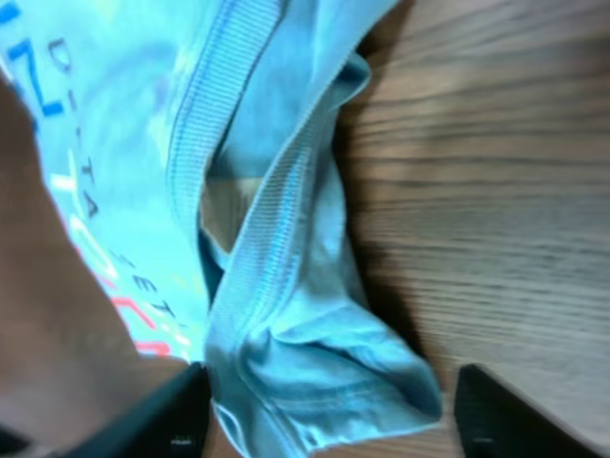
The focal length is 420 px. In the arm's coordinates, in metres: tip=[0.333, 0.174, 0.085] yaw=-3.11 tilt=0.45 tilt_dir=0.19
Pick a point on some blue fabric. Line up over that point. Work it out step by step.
Blue fabric: pixel (185, 95)
Where the gripper would land: (435, 216)
Error right in the picture ≈ -0.074 m
Error up in the picture ≈ 0.050 m
Picture right, in the arm's axes = (cos(yaw), sin(yaw)) = (cos(-3.11), sin(-3.11)) = (-1.000, -0.032)
Picture up, in the arm's axes = (-sin(yaw), cos(yaw)) = (0.032, -1.000)
Move = error right * picture right + error up * picture up = -0.074 * (-1.000, -0.032) + 0.050 * (0.032, -1.000) = (0.076, -0.048) m
Goal = tip + move = (0.333, 0.174) + (0.076, -0.048) = (0.409, 0.126) m
Distance to move = sqrt(0.076^2 + (-0.048)^2) = 0.090 m
Already lined up (within 0.02 m)? 0.090 >= 0.02, so no
